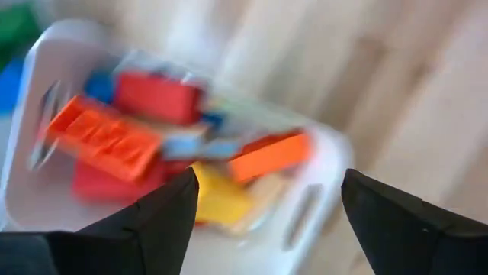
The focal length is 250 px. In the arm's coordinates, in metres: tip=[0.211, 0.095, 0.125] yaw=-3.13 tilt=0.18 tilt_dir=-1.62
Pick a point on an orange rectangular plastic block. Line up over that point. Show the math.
Orange rectangular plastic block: pixel (278, 151)
Going straight down, the gripper lands at: (258, 144)
Error right in the picture ≈ 0.015 m
Error up in the picture ≈ -0.004 m
Picture right, in the arm's axes = (cos(yaw), sin(yaw)) = (cos(-3.13), sin(-3.13)) = (-1.000, -0.012)
Picture up, in the arm's axes = (-sin(yaw), cos(yaw)) = (0.012, -1.000)
Move = error right × picture right + error up × picture up = 0.015 × (-1.000, -0.012) + (-0.004) × (0.012, -1.000) = (-0.015, 0.004) m
New position = tip + move = (0.211, 0.095) + (-0.015, 0.004) = (0.196, 0.099) m
Distance to move = √((-0.015)² + 0.004²) = 0.016 m
Lined up to begin with (within 0.02 m)? 0.016 < 0.02, so yes
